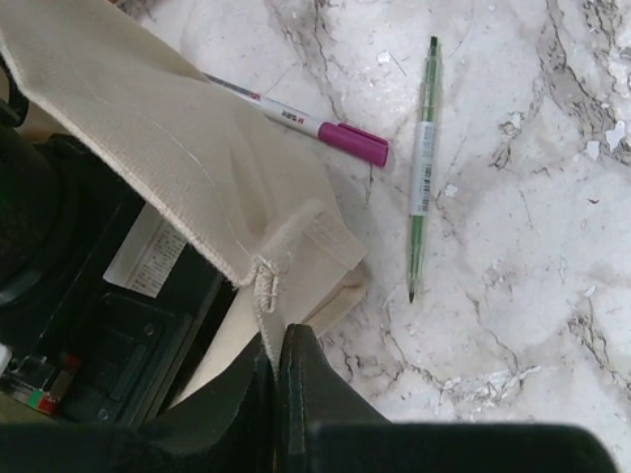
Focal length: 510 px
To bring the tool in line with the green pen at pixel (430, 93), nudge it right.
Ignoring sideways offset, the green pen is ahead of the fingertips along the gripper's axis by 158 mm.
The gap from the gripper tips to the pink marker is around 160 mm.
